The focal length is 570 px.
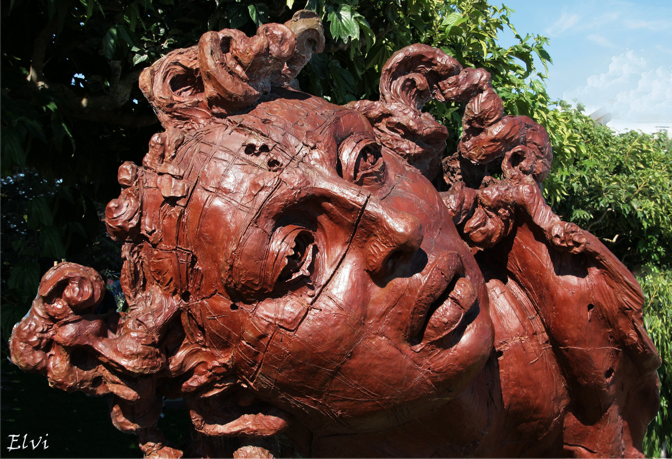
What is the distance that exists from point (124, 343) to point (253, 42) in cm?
111

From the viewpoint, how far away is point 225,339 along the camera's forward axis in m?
1.91

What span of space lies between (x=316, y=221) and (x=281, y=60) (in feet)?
2.04

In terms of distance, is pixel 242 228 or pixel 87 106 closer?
pixel 242 228

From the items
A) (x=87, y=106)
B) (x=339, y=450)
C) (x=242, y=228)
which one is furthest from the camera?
(x=87, y=106)

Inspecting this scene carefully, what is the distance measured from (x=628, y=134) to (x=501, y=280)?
31.7ft

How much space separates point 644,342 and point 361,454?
49.7 inches

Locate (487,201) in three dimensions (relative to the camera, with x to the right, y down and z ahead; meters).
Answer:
(0.64, -0.12, 2.42)

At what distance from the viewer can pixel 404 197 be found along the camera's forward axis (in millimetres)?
2023

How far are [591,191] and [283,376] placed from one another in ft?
28.1

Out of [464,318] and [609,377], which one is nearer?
[464,318]

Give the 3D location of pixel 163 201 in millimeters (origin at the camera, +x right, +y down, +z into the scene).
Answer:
(-584, -96, 1929)

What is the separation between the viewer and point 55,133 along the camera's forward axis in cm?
286

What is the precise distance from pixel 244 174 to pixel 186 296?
0.48 metres

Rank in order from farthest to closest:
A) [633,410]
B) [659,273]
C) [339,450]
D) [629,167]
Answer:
[629,167] > [659,273] > [633,410] > [339,450]

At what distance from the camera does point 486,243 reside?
7.95 feet

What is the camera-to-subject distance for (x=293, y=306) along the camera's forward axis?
180 cm

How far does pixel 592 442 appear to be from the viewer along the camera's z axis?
8.38 feet

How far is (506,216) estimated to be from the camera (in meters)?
2.42

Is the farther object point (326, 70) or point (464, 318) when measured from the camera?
point (326, 70)

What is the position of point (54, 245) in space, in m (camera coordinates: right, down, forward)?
(-1.39, 0.08, 2.80)

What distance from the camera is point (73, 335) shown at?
6.04 feet

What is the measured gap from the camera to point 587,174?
8641 mm
